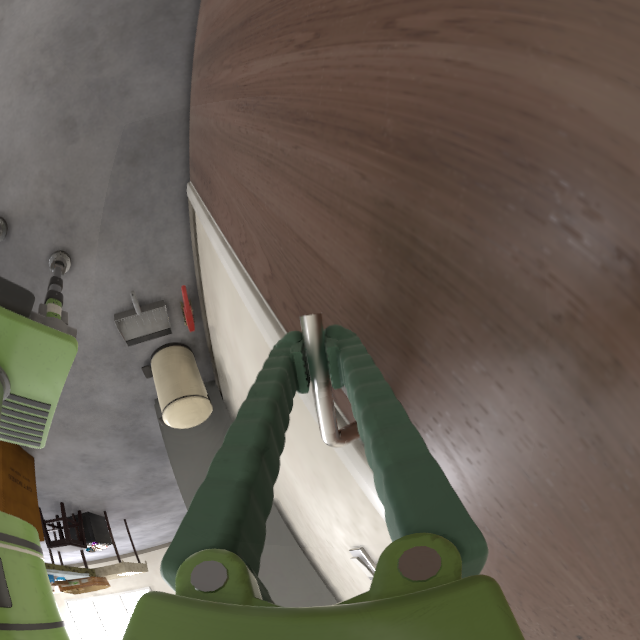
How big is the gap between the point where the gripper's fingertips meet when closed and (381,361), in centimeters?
5.6

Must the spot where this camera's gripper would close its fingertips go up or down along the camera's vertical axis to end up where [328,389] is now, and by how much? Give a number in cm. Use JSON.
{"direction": "down", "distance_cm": 2.5}

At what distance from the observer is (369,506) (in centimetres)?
34.2

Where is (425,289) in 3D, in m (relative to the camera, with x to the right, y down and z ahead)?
(0.069, -0.020, 0.181)

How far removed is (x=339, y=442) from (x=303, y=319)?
111 mm

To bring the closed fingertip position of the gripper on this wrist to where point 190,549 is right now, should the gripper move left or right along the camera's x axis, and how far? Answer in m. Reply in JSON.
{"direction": "left", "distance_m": 0.031}

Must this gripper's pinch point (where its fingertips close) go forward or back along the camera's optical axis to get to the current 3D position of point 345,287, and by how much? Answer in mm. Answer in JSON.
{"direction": "forward", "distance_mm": 28}

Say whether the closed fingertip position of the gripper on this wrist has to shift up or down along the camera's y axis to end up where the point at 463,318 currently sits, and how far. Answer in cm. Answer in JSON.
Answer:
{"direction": "up", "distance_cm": 2.9}

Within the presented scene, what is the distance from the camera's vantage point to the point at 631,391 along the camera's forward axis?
0.244ft

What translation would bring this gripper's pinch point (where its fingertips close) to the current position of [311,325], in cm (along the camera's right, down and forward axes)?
(-0.4, -2.4, -2.3)

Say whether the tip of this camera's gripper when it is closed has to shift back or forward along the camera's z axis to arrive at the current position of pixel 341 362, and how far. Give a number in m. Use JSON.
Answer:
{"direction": "back", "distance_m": 0.046}

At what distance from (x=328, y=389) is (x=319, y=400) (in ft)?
0.037

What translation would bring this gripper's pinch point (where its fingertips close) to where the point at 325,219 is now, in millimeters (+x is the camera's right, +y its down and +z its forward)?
(7, -121, 25)

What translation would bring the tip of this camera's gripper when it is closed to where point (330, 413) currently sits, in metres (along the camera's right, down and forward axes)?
(0.011, 0.046, -0.012)

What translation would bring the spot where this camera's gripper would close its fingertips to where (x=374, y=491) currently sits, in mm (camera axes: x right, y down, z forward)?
(65, 170, 56)

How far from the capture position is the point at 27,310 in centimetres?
44.7

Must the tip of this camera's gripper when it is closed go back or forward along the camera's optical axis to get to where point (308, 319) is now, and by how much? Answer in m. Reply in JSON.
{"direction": "back", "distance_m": 0.023}

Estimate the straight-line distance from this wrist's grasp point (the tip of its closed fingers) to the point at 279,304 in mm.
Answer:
193

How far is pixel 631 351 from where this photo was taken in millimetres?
74
